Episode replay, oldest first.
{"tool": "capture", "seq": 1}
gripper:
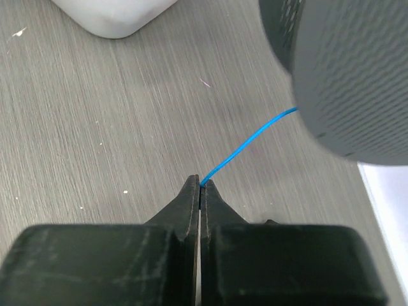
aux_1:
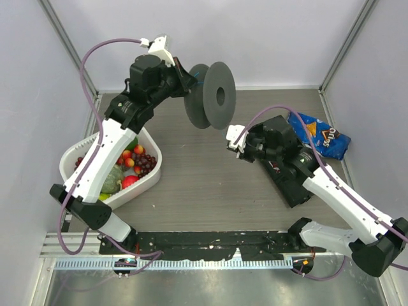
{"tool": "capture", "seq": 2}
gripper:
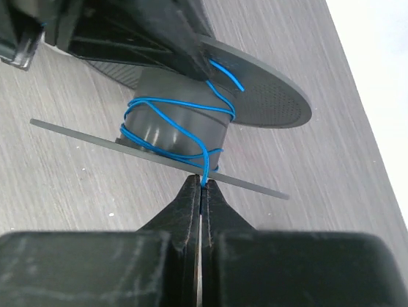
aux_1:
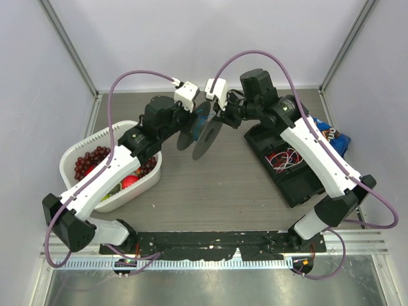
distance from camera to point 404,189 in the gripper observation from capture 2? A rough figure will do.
Its depth is about 57cm.
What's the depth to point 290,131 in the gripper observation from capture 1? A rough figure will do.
About 52cm.
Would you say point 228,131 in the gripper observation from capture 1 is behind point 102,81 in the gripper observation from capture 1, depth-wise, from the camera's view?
yes
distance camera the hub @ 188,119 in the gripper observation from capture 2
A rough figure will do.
Its depth is about 19cm.
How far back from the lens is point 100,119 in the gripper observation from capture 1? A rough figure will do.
The depth is 38cm.
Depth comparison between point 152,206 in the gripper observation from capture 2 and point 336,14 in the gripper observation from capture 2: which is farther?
My answer is point 336,14 in the gripper observation from capture 2.
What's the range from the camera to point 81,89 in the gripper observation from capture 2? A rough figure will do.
About 44cm.
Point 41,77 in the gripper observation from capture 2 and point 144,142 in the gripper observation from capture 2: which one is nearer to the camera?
Going with point 144,142 in the gripper observation from capture 2.
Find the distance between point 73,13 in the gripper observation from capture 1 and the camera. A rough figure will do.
About 36cm from the camera.
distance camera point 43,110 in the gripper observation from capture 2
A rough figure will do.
Maybe 43cm.
